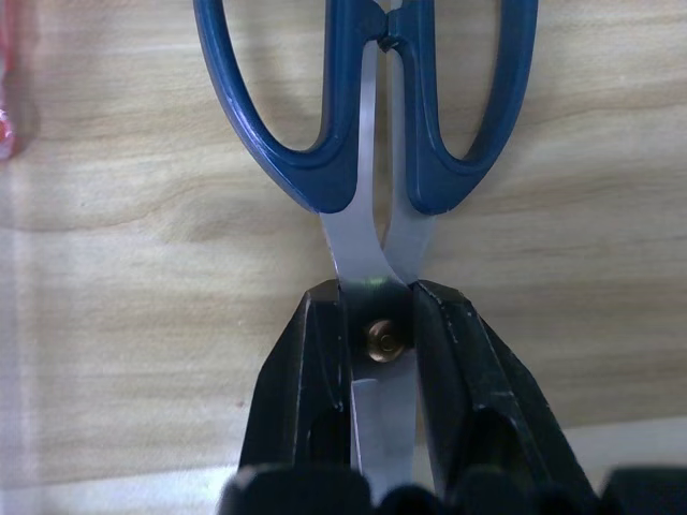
So how far is the blue-handled scissors near (369, 129) from pixel (114, 282)? Give it in cm. Tell me briefly. -> Just about 8 cm.
Does the blue-handled scissors near (369, 129) appear deeper in the image than pixel (101, 105)? Yes or no? -> no
In this picture, how far from the camera is pixel (114, 282)? Give it in cm. Tell me briefly. -> Depth: 11 cm.
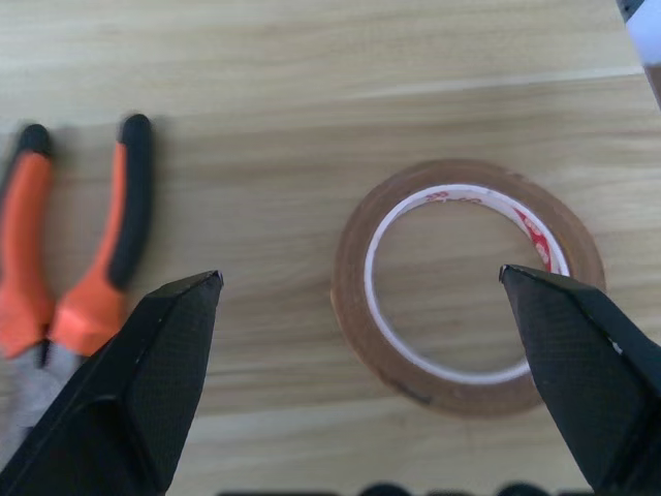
So how far is pixel (457, 241) from pixel (42, 58)? Give it in cm. Tell me briefly. -> Just about 23 cm.
Does pixel (382, 266) appear deeper in the image than pixel (42, 58)? Yes or no? -> no
In this picture, how far from the camera is pixel (457, 241)? Give it in cm. Tell me briefly. -> Depth: 18 cm.
